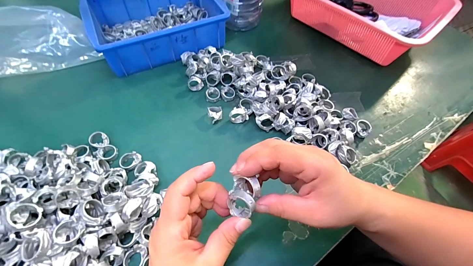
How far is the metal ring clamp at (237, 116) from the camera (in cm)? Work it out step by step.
Edge pixels: (228, 115), (248, 115)
Actual span ~ 3.2 cm
Span in the image = 248 - 228 = 20 px
Focal length ~ 230 px
Distance from the camera = focal length * actual span / span in the image = 230 * 3.2 / 20 = 36.8 cm
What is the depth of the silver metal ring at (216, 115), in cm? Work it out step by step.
Edge pixels: (213, 106), (213, 124)
Actual span ~ 2.9 cm
Span in the image = 124 - 106 = 18 px
Distance from the camera = focal length * actual span / span in the image = 230 * 2.9 / 18 = 37.1 cm
